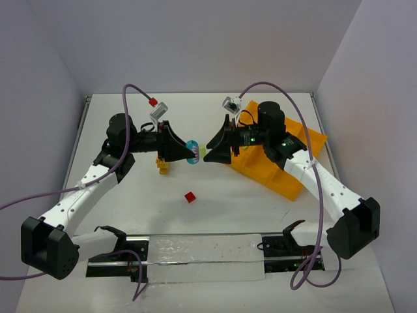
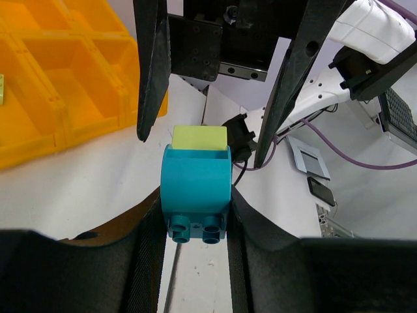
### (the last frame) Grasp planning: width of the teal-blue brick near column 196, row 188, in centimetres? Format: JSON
{"result_cm": 3.2}

